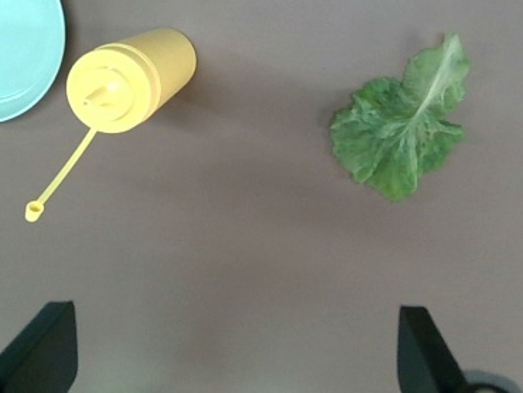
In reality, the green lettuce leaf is 10.4 centimeters wide.
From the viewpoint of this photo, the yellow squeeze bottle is 38.1 centimeters away.
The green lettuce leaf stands 1.7 centimeters high.
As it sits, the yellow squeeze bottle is 17.9 centimeters tall.
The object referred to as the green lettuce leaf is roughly 16.0 centimeters long.
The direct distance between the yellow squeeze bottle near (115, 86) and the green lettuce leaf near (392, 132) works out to 27.5 centimeters.
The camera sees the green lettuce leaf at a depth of 53.6 centimeters.
